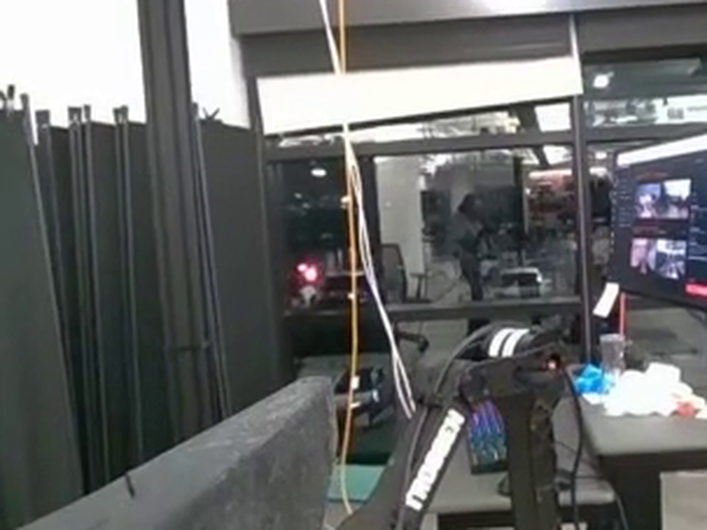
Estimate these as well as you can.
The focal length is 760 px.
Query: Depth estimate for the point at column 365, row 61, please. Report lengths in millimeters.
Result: 3726 millimeters
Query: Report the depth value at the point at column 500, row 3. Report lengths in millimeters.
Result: 3479 millimeters
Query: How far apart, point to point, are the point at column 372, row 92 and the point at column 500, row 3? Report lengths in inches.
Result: 29.2 inches
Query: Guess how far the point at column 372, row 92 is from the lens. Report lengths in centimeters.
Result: 372.5 centimeters
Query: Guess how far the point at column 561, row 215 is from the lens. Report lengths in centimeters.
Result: 349.2 centimeters
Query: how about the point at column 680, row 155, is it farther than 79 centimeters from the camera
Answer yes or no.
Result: Yes
